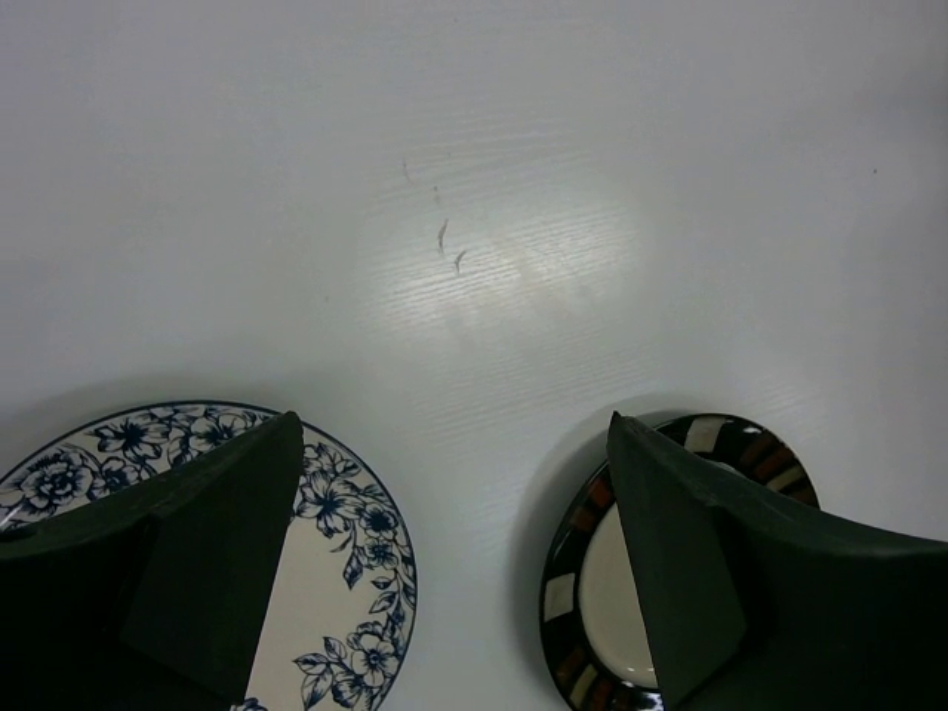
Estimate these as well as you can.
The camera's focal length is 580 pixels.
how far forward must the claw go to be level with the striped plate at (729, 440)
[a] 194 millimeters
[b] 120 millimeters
b
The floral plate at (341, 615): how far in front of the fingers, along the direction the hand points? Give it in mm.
14 millimeters.
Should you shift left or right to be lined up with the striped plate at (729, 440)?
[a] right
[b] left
a
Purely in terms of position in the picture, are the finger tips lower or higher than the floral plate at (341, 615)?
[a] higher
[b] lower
a
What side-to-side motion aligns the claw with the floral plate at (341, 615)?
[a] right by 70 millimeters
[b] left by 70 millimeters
b
